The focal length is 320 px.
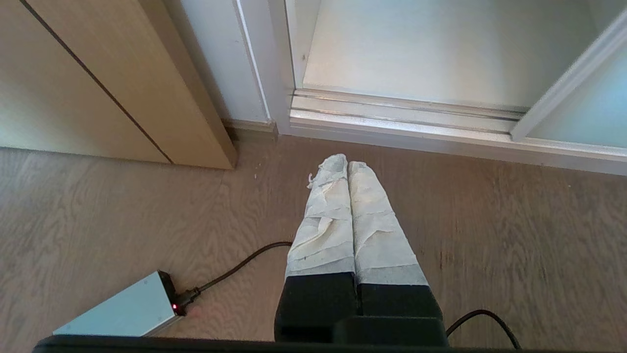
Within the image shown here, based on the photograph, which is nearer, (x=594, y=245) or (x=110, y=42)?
(x=110, y=42)

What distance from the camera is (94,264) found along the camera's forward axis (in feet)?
2.307

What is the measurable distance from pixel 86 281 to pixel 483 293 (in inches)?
33.61

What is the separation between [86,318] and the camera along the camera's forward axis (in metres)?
0.613

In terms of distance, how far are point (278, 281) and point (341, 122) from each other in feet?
1.290

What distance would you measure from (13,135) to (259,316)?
70.1cm

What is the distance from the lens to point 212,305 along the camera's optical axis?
666 mm

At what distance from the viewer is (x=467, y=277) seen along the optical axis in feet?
2.242

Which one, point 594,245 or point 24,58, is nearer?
point 24,58

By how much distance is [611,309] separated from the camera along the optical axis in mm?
652

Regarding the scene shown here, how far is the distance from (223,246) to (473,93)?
0.710 meters

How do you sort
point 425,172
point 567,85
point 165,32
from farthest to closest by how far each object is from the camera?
1. point 425,172
2. point 567,85
3. point 165,32

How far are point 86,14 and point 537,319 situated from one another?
92.0cm

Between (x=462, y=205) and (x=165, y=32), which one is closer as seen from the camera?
(x=165, y=32)

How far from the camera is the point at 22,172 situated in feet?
2.618

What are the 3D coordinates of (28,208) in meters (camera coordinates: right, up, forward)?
(-0.690, -0.066, 0.760)

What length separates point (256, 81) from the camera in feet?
2.115

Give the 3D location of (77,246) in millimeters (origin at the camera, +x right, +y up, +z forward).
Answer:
(-541, -149, 721)

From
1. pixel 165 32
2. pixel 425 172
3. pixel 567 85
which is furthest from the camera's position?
pixel 425 172

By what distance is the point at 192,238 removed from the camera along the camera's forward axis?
72.5 centimetres

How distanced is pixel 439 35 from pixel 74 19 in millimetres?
828

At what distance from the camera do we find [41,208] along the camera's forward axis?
0.760 meters

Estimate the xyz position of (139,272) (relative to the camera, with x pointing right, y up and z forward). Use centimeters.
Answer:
(-38.3, -20.1, 69.5)
